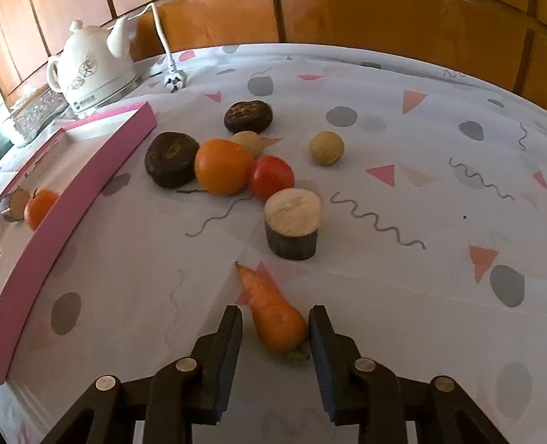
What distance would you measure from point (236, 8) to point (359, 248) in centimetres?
43.3

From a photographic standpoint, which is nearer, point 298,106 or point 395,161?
point 395,161

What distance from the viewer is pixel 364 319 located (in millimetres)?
120

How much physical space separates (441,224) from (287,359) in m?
0.126

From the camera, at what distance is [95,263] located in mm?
155

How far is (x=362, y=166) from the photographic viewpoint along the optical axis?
19.6cm

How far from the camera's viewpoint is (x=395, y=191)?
0.176 metres

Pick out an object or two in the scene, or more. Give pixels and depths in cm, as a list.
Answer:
- orange carrot (276, 312): 10.8 cm
- red tomato (273, 177): 16.3 cm
- beige ball (326, 148): 18.8 cm

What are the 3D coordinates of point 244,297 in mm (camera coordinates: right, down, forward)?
(-15, 38, 133)

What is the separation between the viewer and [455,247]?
0.457ft

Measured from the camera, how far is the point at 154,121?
0.262 m

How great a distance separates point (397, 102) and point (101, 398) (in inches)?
11.81

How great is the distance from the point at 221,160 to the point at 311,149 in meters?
0.069

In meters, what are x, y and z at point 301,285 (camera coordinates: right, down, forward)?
(0.015, 0.032, 0.136)

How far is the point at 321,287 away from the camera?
0.439ft

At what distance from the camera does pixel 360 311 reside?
12.3 cm

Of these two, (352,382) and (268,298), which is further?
(268,298)

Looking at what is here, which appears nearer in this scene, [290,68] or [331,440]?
[331,440]
